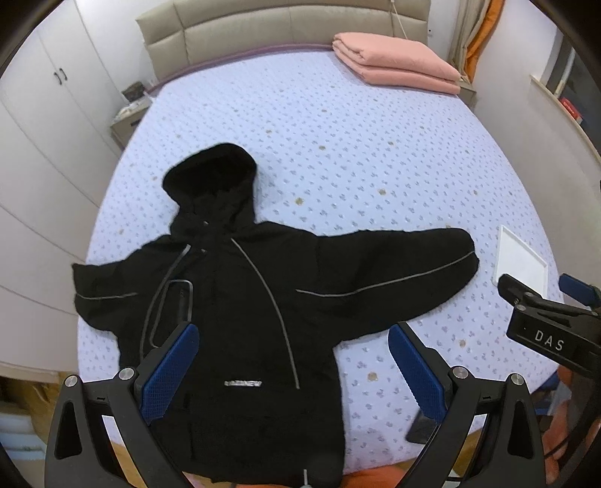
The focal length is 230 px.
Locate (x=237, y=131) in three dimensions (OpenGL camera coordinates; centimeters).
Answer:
(-20.6, 43.4, -70.9)

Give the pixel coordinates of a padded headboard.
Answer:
(262, 33)

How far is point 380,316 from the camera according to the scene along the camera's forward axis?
0.421 meters

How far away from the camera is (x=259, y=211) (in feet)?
1.803

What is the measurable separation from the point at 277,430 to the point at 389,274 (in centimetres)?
36.4

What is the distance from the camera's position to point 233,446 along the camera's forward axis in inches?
12.10

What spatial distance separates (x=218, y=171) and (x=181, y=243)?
0.661 feet

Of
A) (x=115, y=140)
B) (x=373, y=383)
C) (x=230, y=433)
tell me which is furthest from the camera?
(x=115, y=140)

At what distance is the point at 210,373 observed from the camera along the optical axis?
1.305ft

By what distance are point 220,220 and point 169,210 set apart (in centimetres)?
21.3

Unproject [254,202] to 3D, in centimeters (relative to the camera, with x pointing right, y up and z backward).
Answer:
(-10.3, 13.5, -56.3)

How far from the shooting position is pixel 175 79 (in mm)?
1008

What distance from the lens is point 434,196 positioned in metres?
0.540

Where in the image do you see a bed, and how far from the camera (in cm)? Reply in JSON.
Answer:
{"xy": [338, 149], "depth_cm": 62.2}

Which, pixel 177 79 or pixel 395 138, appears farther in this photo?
pixel 177 79

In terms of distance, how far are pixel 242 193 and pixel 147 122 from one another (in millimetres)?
854

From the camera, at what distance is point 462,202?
0.531 meters

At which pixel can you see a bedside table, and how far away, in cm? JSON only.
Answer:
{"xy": [127, 120], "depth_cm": 114.5}

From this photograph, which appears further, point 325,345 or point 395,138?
point 395,138

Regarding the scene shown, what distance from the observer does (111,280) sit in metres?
0.469
